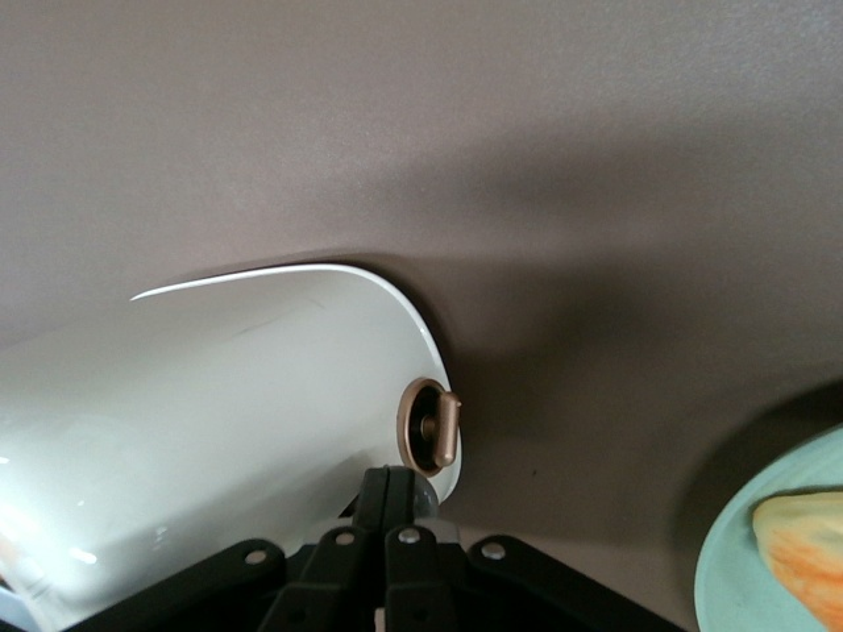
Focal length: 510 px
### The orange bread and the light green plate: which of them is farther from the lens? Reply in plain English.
The light green plate is the farther one.

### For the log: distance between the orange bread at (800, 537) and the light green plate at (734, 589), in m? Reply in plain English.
approx 0.050 meters

